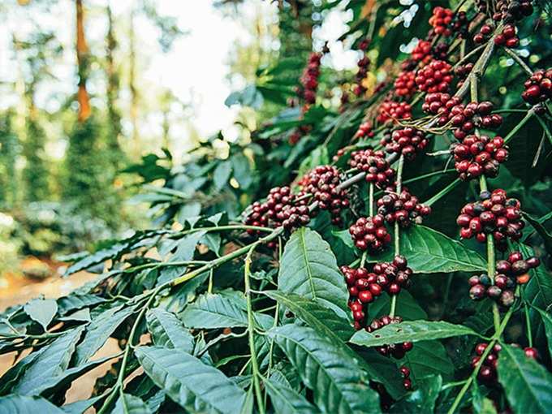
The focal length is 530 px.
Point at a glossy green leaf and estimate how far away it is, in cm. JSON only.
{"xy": [409, 332], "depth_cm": 47.3}
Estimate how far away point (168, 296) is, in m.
0.668
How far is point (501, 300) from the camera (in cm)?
47.5
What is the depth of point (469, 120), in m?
0.597
